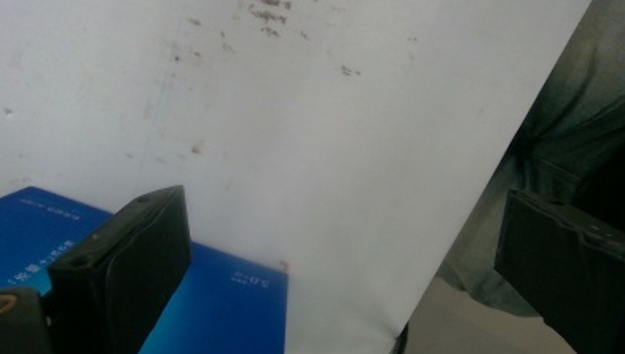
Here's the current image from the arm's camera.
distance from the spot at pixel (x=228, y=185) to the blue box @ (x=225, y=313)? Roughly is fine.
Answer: Just about 11 centimetres.
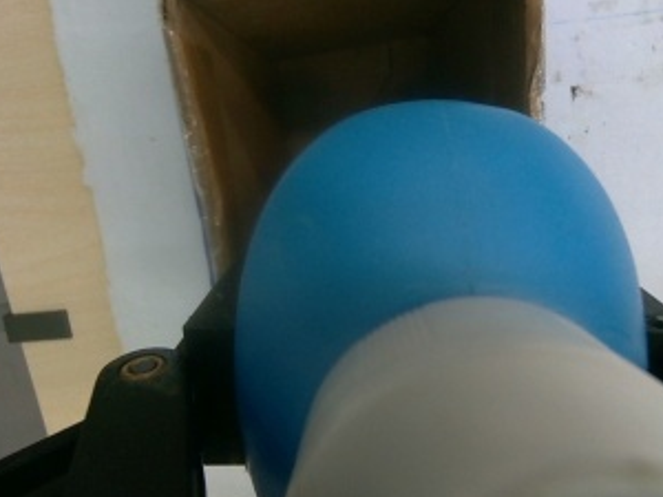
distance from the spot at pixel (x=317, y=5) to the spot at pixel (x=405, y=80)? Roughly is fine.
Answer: Just about 12 centimetres.
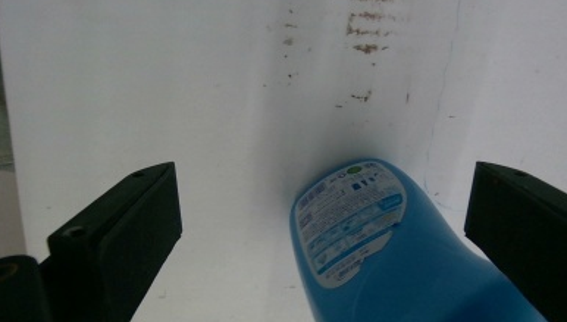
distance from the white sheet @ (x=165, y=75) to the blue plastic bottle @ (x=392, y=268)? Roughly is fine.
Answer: Just about 18 centimetres.
